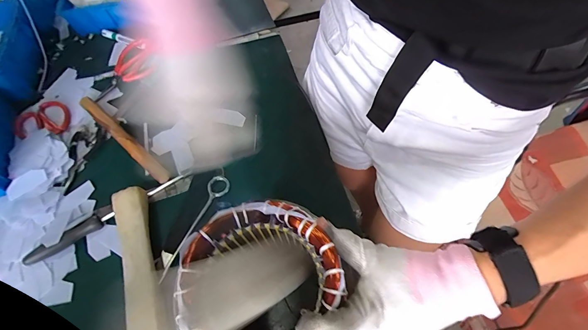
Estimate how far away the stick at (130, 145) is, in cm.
51.8
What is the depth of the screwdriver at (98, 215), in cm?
45.9
